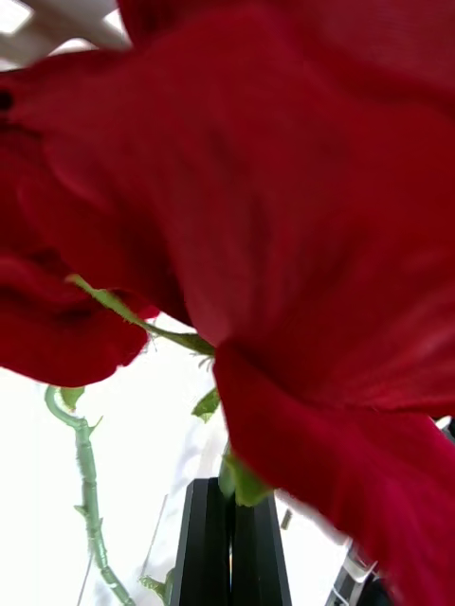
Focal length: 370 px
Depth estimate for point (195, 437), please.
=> 23.8cm
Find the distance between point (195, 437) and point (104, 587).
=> 11.2cm
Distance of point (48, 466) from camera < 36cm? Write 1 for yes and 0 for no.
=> 1
